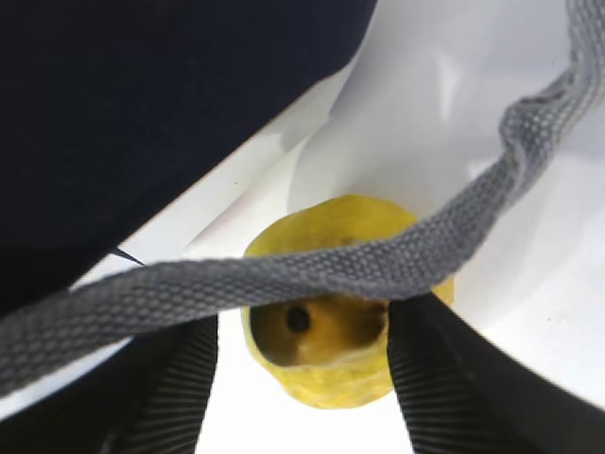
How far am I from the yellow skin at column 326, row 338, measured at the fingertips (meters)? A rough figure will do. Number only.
0.01

